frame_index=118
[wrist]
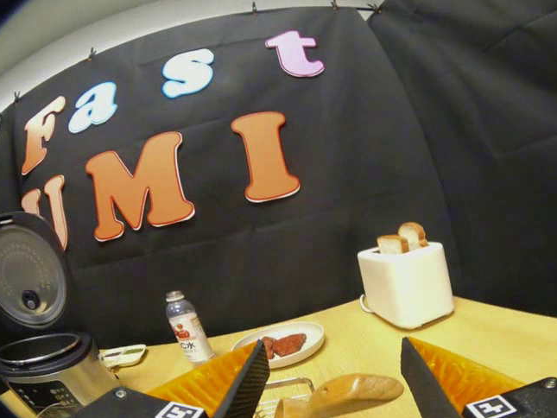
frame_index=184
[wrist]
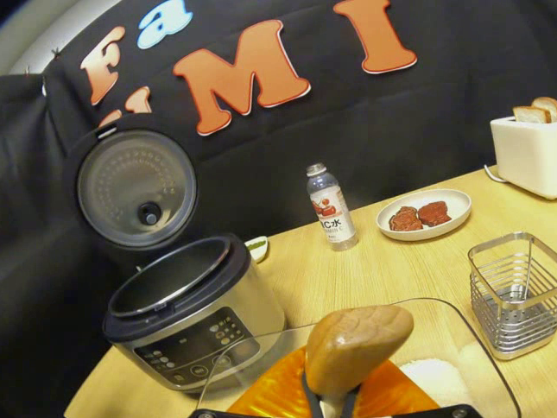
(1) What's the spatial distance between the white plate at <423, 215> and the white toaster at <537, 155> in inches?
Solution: 11 inches
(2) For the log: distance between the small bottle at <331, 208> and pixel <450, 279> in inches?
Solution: 11 inches
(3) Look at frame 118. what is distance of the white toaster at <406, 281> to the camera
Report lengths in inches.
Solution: 16 inches
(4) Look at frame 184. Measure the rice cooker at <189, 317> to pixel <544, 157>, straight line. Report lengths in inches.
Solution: 23 inches
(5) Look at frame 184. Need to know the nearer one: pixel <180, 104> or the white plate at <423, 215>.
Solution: the white plate at <423, 215>
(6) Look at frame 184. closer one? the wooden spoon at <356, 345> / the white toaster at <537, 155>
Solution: the wooden spoon
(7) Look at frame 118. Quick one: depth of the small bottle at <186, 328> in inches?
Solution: 19 inches
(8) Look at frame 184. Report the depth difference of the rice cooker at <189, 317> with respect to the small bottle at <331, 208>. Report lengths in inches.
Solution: -11 inches
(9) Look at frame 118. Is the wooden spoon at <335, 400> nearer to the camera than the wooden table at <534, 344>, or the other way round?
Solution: the wooden spoon
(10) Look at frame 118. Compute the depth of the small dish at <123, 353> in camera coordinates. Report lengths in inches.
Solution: 23 inches
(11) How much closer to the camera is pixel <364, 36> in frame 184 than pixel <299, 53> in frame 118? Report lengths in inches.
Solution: 11 inches
